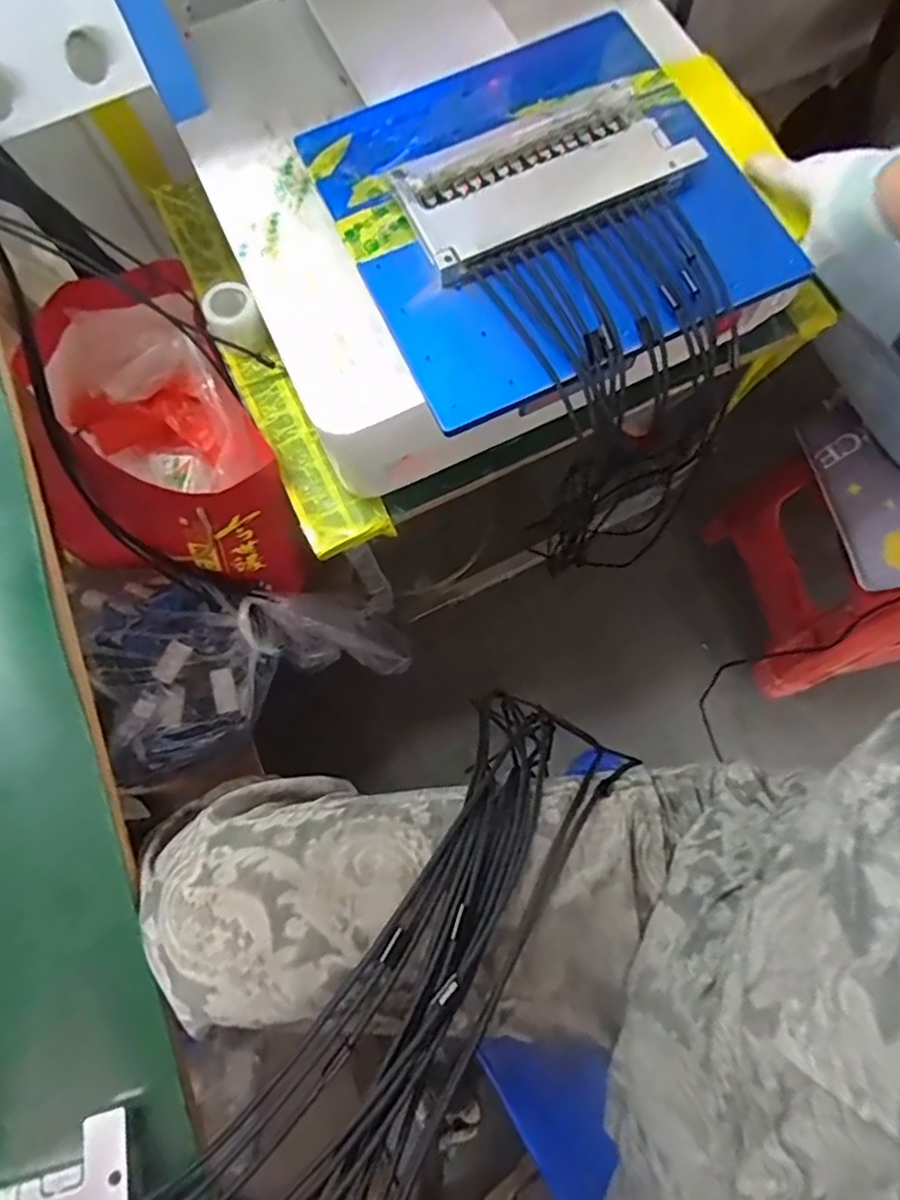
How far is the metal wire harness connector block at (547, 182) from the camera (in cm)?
49.0
